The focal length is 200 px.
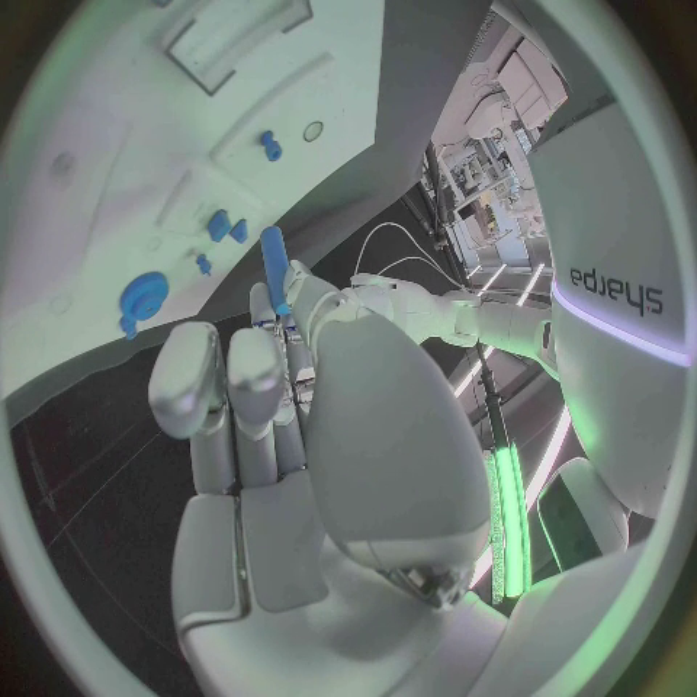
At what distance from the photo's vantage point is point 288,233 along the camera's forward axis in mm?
340

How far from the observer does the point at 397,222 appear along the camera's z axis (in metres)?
0.65

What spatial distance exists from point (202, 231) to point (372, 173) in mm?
314

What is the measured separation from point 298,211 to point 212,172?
19.0cm

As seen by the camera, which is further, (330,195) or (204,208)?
(330,195)

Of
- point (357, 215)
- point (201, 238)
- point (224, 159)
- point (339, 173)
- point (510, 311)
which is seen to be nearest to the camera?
point (224, 159)

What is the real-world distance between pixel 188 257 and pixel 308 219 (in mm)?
234

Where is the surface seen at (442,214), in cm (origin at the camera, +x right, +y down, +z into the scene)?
(35.7, -38.4, 58.2)

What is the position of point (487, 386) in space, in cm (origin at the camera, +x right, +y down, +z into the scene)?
(50.3, 10.6, 56.4)

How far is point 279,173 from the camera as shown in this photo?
6.97 inches

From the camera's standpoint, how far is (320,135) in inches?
6.26

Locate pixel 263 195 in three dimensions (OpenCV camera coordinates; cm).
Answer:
(-9.2, -14.4, 19.3)

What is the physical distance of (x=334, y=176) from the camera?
0.26 m

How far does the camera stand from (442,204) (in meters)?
0.56

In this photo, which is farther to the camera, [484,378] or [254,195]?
[484,378]

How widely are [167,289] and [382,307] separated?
0.32 m

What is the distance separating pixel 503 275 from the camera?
3314mm

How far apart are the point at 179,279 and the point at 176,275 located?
0.01 metres

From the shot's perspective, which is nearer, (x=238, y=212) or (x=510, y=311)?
(x=238, y=212)

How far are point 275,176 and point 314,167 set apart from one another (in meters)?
0.06

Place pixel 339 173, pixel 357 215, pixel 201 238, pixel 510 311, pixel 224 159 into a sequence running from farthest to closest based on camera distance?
pixel 357 215 → pixel 510 311 → pixel 339 173 → pixel 201 238 → pixel 224 159

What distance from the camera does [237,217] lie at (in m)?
0.19

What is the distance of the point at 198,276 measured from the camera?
235mm
